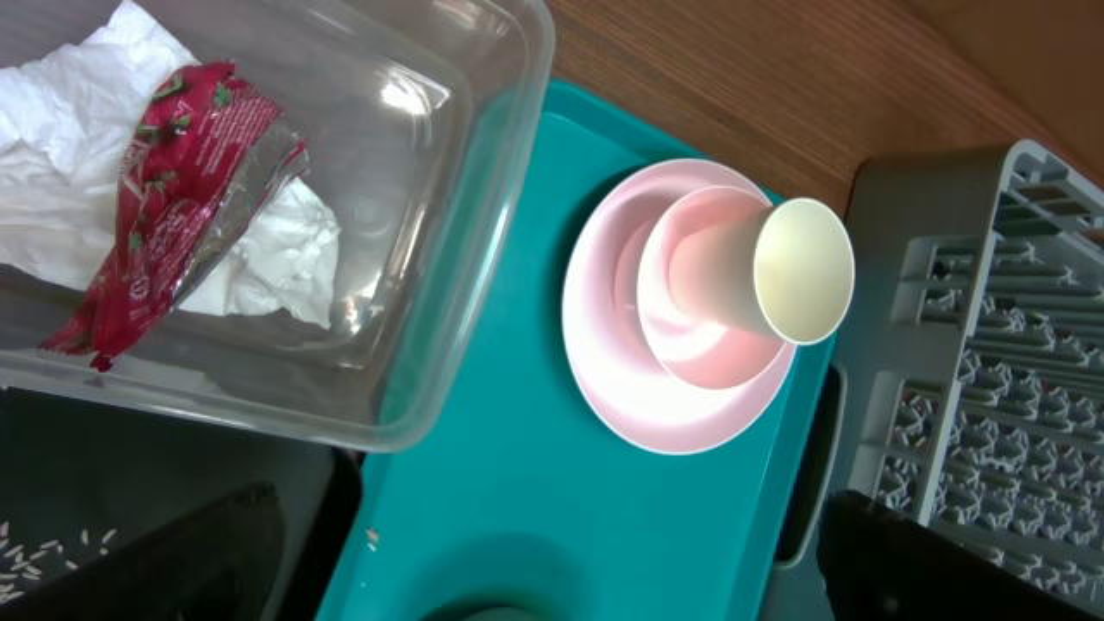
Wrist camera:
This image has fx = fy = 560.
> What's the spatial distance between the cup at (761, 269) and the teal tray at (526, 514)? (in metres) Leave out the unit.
0.199
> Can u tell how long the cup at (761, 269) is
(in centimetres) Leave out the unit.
9.7
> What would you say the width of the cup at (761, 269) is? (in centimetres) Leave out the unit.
6.8
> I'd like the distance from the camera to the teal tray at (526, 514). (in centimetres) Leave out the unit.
34.3
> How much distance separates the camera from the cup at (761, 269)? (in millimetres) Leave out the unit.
298
